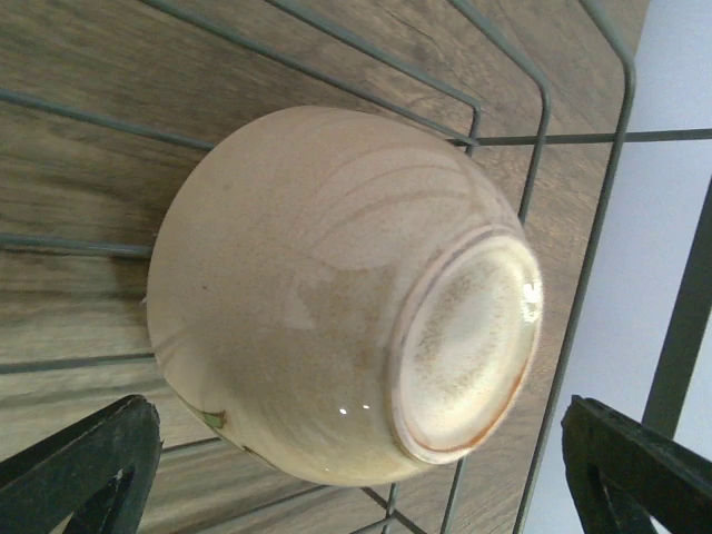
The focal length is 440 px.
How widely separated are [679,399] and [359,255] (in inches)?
5.27

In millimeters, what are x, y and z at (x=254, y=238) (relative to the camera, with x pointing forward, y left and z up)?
(88, 20, 6)

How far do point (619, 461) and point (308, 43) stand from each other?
15.1 centimetres

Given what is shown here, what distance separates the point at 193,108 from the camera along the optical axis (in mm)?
132

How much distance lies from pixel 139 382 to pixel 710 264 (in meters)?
0.191

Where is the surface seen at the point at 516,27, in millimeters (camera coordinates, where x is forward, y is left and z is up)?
(235, -89, 131)

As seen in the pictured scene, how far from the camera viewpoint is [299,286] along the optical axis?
84 millimetres

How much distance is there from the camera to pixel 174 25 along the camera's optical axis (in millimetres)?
123

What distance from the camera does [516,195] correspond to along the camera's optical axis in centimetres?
27.3

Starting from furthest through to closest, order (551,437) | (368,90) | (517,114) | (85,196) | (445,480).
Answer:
(551,437) > (445,480) > (517,114) > (368,90) > (85,196)

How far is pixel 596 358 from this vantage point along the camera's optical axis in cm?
40.3

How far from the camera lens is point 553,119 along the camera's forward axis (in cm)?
28.4

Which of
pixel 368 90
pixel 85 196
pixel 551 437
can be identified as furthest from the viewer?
pixel 551 437

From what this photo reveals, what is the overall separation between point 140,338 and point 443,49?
0.177 metres

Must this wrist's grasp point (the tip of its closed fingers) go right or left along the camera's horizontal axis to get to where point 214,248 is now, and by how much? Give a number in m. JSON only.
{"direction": "left", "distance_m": 0.031}

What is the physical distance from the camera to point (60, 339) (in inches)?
4.75

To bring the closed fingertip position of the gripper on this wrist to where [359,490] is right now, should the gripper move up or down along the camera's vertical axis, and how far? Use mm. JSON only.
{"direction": "down", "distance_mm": 83}

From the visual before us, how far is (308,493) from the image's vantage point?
0.199m

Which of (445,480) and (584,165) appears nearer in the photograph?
(445,480)

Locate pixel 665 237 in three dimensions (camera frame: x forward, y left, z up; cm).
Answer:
(37.1, -27.0, 2.5)

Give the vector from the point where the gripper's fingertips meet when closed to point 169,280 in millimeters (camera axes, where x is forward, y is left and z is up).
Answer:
(3, 43, 31)

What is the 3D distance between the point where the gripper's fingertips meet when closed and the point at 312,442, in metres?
0.011

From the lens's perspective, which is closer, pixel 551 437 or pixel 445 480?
pixel 445 480

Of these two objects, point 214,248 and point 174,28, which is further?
point 174,28

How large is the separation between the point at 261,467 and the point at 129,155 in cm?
13.2

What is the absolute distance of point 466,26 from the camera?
0.208 m

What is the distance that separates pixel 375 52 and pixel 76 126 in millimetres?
113
